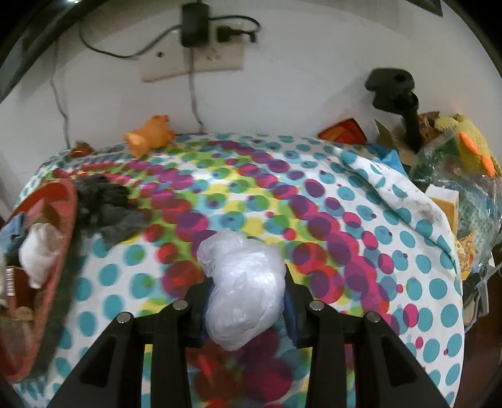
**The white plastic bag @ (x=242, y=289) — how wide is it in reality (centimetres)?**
3.7 centimetres

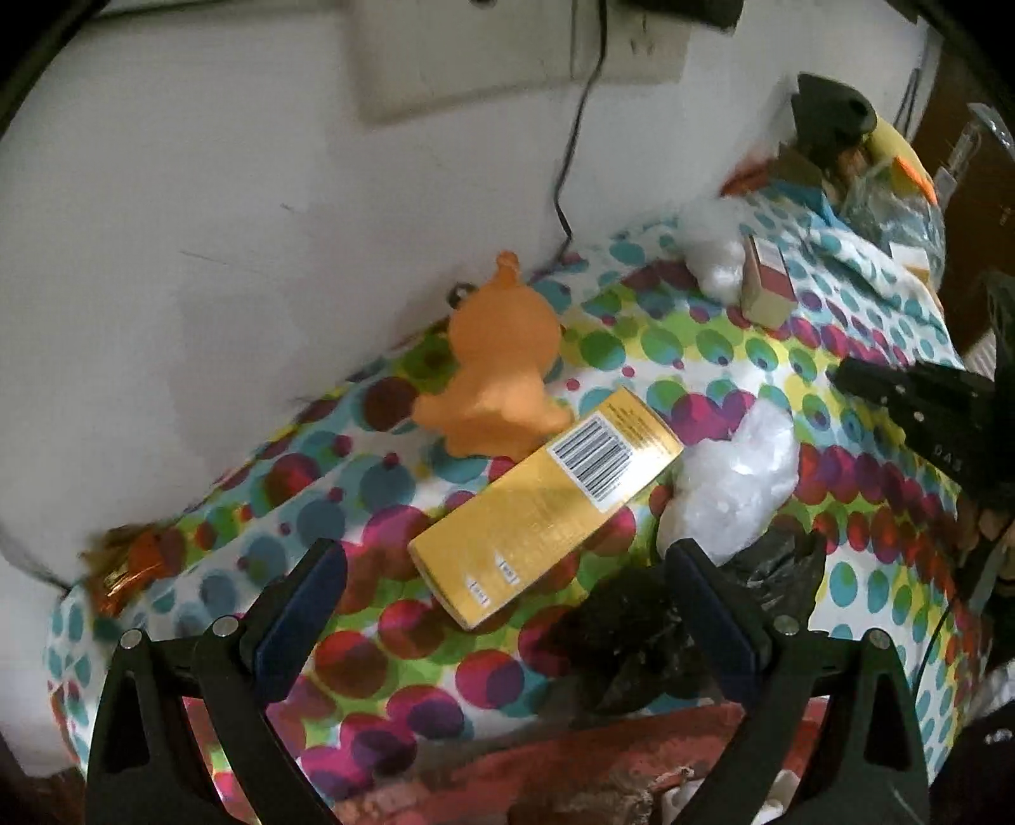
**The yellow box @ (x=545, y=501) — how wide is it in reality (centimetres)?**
3.0 centimetres

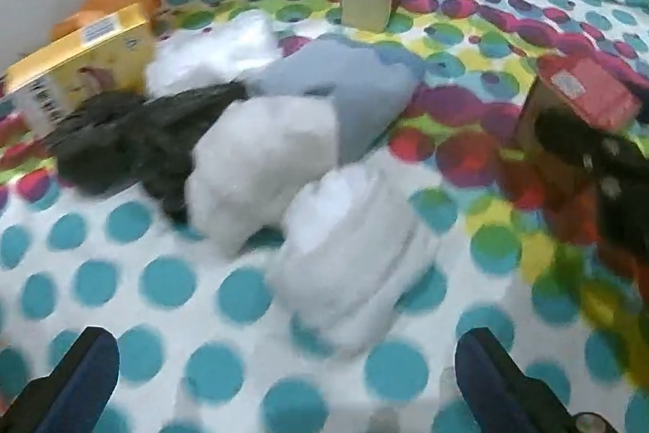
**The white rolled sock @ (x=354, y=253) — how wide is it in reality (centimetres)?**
5.6 centimetres

